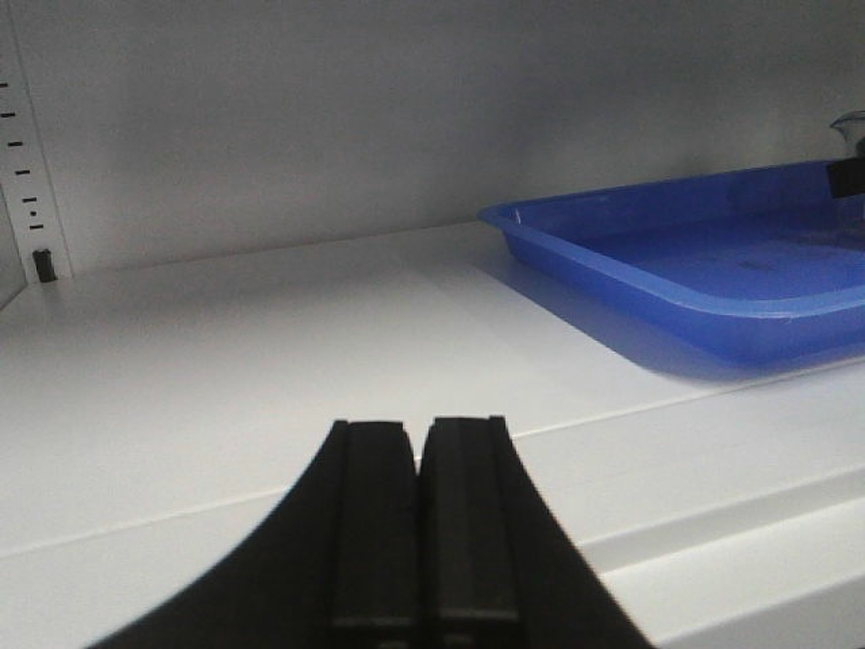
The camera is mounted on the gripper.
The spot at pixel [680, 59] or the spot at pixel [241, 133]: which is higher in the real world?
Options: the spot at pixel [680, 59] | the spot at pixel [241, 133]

the spot at pixel [680, 59]

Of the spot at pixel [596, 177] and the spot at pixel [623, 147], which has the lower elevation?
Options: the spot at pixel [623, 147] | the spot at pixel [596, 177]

the spot at pixel [596, 177]

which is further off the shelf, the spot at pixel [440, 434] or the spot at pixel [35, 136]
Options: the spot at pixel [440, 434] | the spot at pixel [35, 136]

the spot at pixel [35, 136]

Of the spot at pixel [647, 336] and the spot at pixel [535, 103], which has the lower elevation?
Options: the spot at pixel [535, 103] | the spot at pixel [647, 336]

the spot at pixel [647, 336]

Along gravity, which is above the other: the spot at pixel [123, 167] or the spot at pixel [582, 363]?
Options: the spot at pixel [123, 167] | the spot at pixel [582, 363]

the spot at pixel [123, 167]

